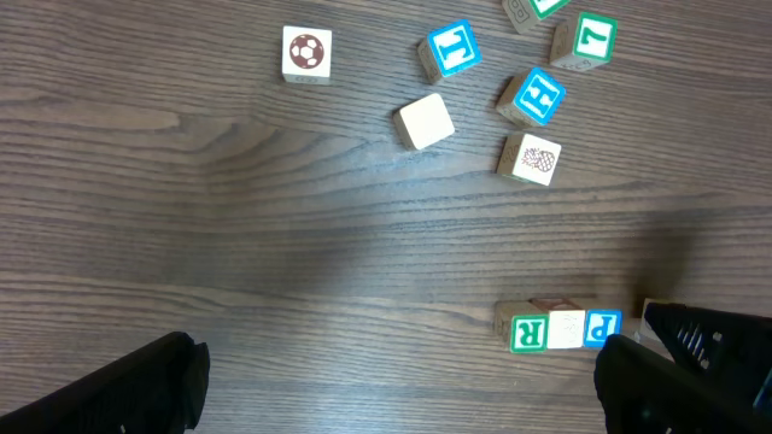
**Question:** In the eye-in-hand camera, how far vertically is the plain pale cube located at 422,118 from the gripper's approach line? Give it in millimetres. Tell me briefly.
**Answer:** Should be 16 mm up.

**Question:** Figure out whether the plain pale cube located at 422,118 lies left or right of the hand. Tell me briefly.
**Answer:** Confirmed: right.

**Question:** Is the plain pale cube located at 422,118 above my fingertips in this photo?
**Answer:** Yes.

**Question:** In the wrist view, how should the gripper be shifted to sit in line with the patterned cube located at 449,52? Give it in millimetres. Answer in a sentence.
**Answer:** The move is 41 mm to the right and 57 mm up.

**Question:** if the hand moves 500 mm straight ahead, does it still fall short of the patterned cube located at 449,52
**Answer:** no

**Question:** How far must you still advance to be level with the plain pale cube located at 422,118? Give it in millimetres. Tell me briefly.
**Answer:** Still 196 mm.

